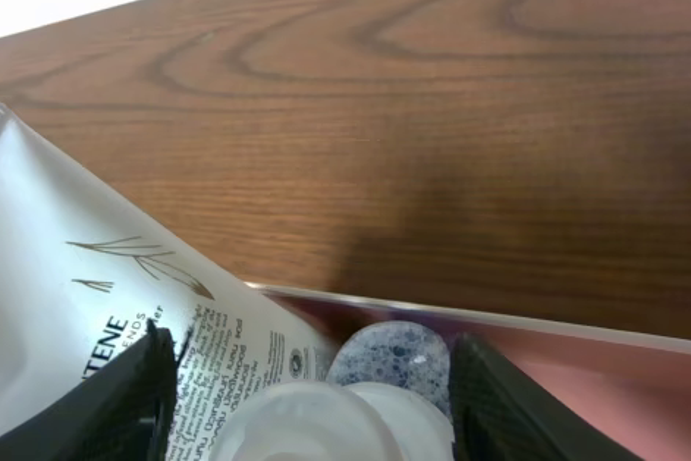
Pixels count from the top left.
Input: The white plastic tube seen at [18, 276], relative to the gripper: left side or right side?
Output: left
